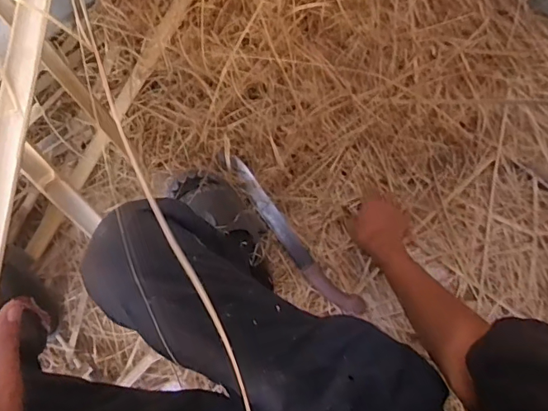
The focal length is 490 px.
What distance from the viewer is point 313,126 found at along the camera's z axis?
936 mm

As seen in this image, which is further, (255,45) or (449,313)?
(255,45)

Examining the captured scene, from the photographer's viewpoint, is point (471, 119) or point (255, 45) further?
point (471, 119)

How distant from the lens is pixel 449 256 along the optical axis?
38.95 inches

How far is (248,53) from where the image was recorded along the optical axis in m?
0.909

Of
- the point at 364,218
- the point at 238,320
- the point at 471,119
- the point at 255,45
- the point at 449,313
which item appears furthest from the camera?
the point at 471,119

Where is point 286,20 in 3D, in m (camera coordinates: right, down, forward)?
(0.022, -0.337, 0.889)

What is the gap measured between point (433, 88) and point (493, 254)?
343mm

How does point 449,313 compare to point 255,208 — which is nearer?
point 449,313

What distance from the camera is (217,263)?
501 mm

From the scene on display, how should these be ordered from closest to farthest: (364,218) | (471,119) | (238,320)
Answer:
(238,320), (364,218), (471,119)

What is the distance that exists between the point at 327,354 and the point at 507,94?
75.9 centimetres

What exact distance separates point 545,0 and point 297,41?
0.579 metres

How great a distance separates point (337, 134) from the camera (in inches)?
38.12

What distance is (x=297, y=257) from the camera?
3.129 feet

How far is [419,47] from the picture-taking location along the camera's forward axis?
3.277ft

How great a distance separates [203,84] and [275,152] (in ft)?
0.645

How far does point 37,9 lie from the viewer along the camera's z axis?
0.388 metres

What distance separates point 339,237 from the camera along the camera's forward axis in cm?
97.1

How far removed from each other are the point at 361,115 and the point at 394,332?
0.414m

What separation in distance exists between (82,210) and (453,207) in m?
0.705

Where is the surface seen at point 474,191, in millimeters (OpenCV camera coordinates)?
(394, -28, 1020)

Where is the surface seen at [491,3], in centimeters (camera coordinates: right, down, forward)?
(45.9, -43.1, 108.8)
